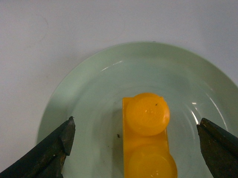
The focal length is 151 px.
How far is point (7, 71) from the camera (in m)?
0.168
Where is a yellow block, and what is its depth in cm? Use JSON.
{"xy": [147, 137], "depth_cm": 9.3}
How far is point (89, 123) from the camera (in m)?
0.142
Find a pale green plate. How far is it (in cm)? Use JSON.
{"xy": [93, 85], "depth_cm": 15.2}
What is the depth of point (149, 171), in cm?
8.7
